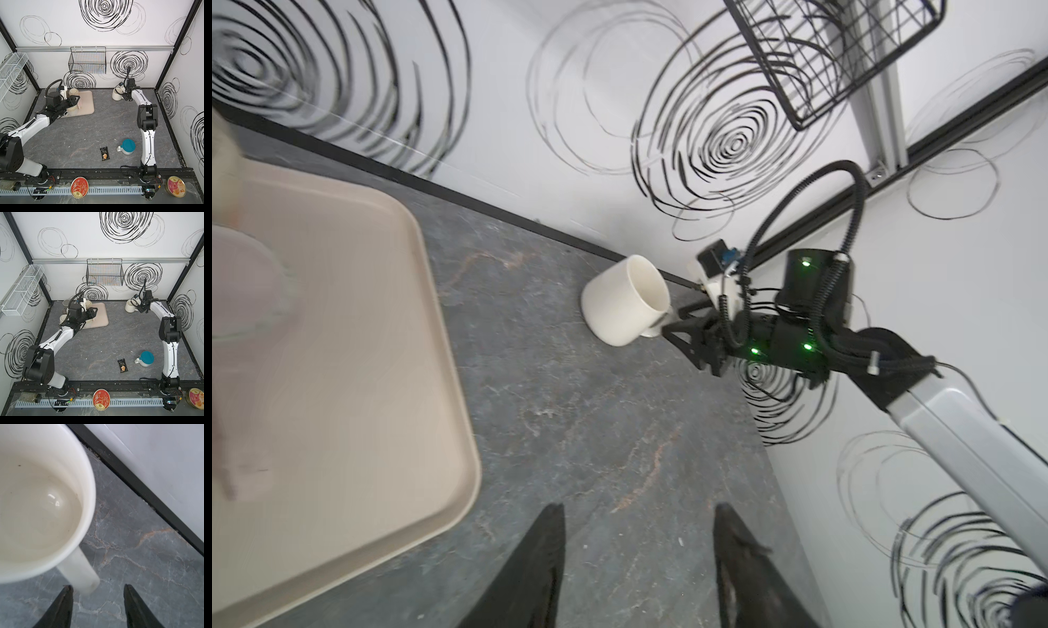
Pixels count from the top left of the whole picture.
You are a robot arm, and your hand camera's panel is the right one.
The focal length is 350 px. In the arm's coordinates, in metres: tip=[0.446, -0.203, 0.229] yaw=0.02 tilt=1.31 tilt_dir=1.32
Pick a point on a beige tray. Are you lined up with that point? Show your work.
Beige tray: pixel (356, 379)
Where the gripper would land if it went straight down: (368, 600)
Offset right in the image ≈ -0.061 m
Offset up in the image ≈ 0.114 m
Image right, in the arm's axes = (cos(yaw), sin(yaw)) = (cos(0.02), sin(0.02)) = (1.000, 0.020)
Image up, in the arm's axes = (-sin(yaw), cos(yaw)) = (-0.020, 1.000)
Move = offset right × image right + offset up × image up = -0.061 × (1.000, 0.020) + 0.114 × (-0.020, 1.000) = (-0.063, 0.113) m
New position = tip + move = (0.446, -0.203) + (-0.063, 0.113) = (0.383, -0.090) m
Distance to move = √((-0.063)² + 0.113²) = 0.129 m
Lined up (within 0.02 m)? 0.129 ≥ 0.02, so no
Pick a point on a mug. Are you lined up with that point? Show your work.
Mug: pixel (624, 307)
Where the gripper would land if it went straight down: (368, 600)
Offset right in the image ≈ 0.136 m
Offset up in the image ≈ 0.267 m
Image right, in the arm's axes = (cos(yaw), sin(yaw)) = (cos(0.02), sin(0.02)) = (1.000, 0.020)
Image up, in the arm's axes = (-sin(yaw), cos(yaw)) = (-0.020, 1.000)
Move = offset right × image right + offset up × image up = 0.136 × (1.000, 0.020) + 0.267 × (-0.020, 1.000) = (0.131, 0.270) m
New position = tip + move = (0.446, -0.203) + (0.131, 0.270) = (0.577, 0.067) m
Distance to move = √(0.131² + 0.270²) = 0.300 m
Lined up (within 0.02 m)? 0.300 ≥ 0.02, so no
